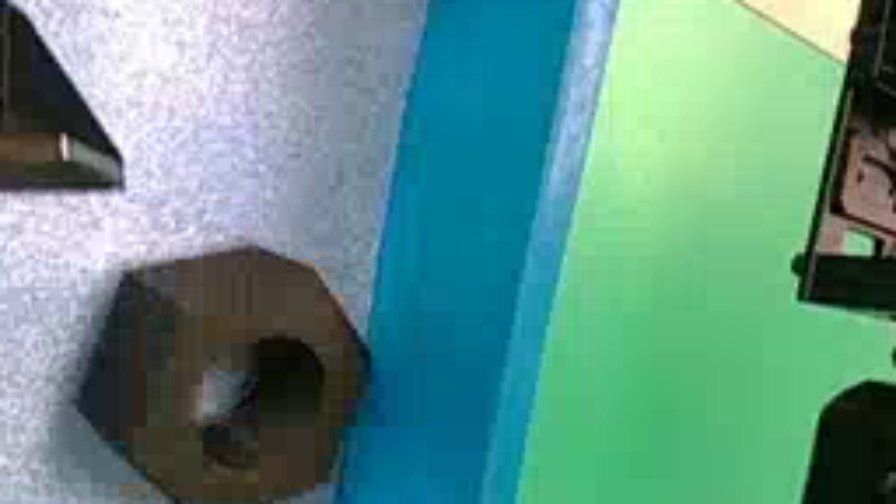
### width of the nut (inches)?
Somewhere near 4.4 inches.

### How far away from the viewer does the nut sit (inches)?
11.1 inches, roughly.

